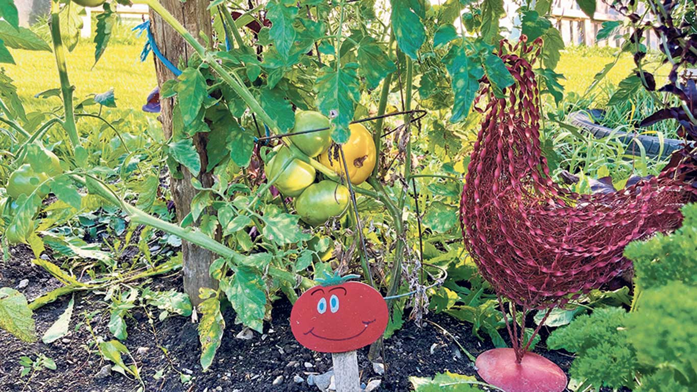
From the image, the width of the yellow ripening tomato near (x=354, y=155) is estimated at 7 centimeters.
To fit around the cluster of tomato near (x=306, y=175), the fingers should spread 13 centimeters.
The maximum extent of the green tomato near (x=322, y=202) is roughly 7 centimeters.
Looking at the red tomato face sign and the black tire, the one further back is the black tire.
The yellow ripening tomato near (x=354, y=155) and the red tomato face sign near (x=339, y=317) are 22 centimeters apart.
